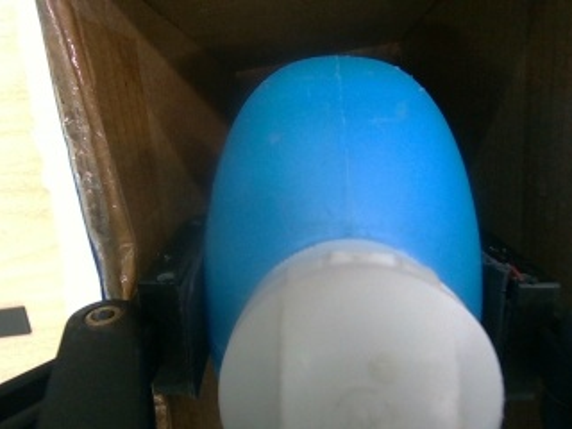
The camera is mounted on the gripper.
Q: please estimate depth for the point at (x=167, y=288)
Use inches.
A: Somewhere near 3 in.
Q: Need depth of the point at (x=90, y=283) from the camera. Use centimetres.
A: It's 27 cm away.
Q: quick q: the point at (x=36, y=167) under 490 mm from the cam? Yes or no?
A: Yes.
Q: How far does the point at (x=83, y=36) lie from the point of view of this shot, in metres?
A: Approximately 0.07 m.
